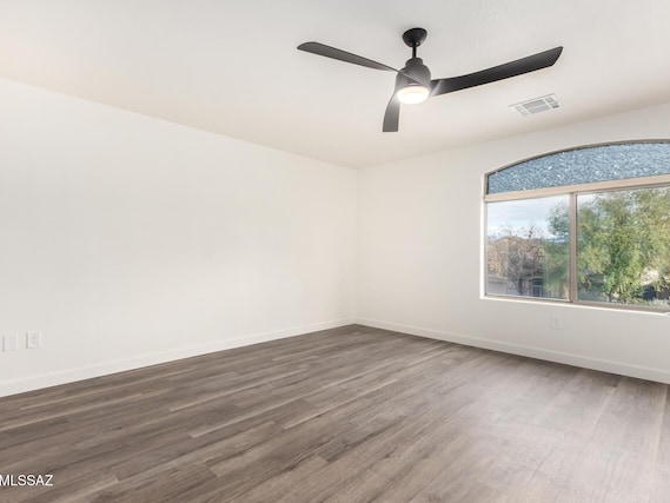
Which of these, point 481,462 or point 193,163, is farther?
point 193,163

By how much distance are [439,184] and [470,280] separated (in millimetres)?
1364

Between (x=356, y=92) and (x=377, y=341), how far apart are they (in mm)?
3124

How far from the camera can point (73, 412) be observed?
260 cm

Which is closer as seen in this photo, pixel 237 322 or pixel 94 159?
pixel 94 159

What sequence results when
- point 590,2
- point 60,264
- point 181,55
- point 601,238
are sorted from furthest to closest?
point 601,238 → point 60,264 → point 181,55 → point 590,2

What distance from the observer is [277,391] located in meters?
3.05

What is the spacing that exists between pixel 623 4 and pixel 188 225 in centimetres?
396

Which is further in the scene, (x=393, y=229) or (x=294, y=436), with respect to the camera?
(x=393, y=229)

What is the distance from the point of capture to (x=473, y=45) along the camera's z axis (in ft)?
7.97

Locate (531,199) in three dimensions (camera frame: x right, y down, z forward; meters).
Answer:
(2.35, -0.62, 4.35)

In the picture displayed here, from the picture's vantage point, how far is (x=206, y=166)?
4.15 m

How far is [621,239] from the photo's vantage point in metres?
3.73

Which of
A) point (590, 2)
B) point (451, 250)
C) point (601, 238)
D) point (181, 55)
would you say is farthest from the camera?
point (451, 250)

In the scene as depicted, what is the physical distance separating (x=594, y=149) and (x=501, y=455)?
3.38 meters

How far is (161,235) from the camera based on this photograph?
12.5 ft

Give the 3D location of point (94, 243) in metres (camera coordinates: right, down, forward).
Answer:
(-2.27, -0.08, 3.36)

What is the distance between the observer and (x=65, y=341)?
319 cm

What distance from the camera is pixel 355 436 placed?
7.62ft

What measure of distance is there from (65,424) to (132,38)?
2646 millimetres

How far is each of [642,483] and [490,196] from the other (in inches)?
131

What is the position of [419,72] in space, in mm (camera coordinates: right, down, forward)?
(533, -1129, 2282)

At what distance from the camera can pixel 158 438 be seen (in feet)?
7.42
